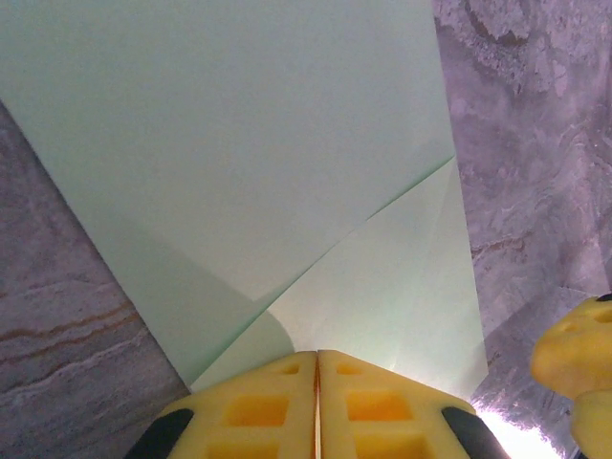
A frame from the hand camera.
> Which is the closer of the two, the spot at pixel (391, 177) or the spot at pixel (92, 262)?
The spot at pixel (92, 262), by the look of it.
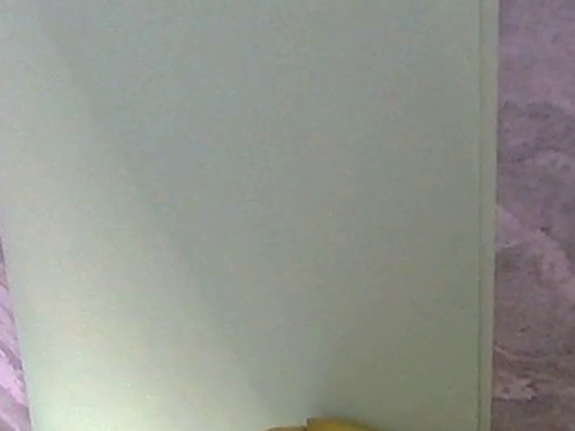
> Which is the closer of the two, the spot at pixel (313, 397) or the spot at pixel (35, 2)?
The spot at pixel (313, 397), by the look of it.
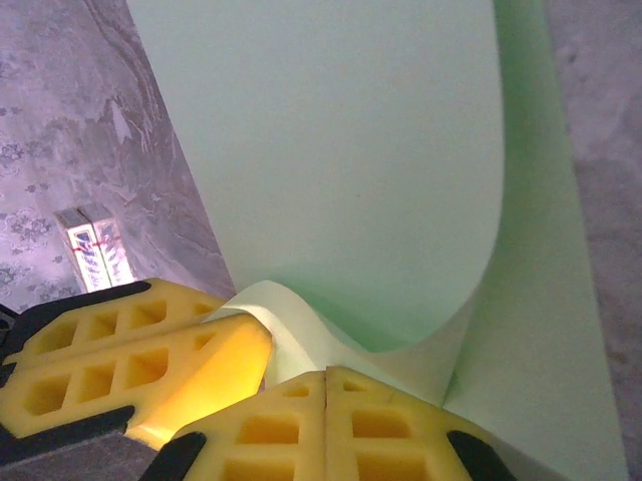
> Which is the closer of the two, the spot at pixel (264, 218) or the spot at pixel (45, 281)?
The spot at pixel (264, 218), by the look of it.
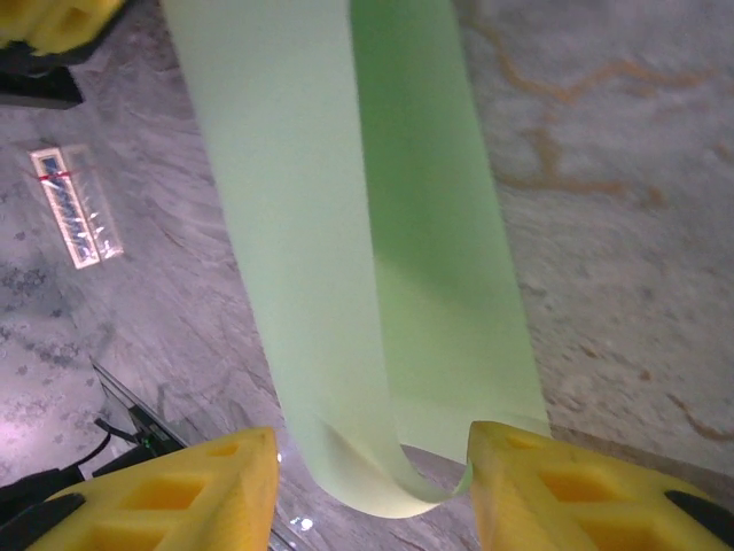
> Which is the closer of the two, the spot at pixel (18, 366) or the spot at pixel (684, 210)?
The spot at pixel (684, 210), by the look of it.
